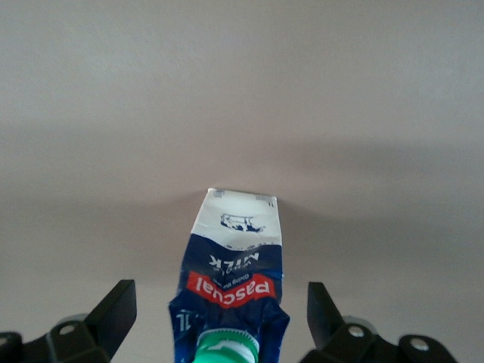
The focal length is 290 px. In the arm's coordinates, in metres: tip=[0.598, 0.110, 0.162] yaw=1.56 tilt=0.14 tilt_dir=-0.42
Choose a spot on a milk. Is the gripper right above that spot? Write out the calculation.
Milk: at (237, 284)
Spot straight below the gripper: (226, 279)
Offset right in the picture: about 0.006 m
Offset up in the picture: about -0.003 m
Picture right, in the arm's axes = (cos(yaw), sin(yaw)) = (cos(1.56), sin(1.56)) = (0.011, 1.000)
Picture up, in the arm's axes = (-sin(yaw), cos(yaw)) = (-1.000, 0.011)
Move = offset right * picture right + offset up * picture up = 0.006 * (0.011, 1.000) + (-0.003) * (-1.000, 0.011) = (0.003, 0.006) m
New position = tip + move = (0.598, 0.110) + (0.003, 0.006) = (0.601, 0.116) m
Distance to move = sqrt(0.003^2 + 0.006^2) = 0.007 m
Lined up (within 0.02 m)? 0.007 < 0.02, so yes
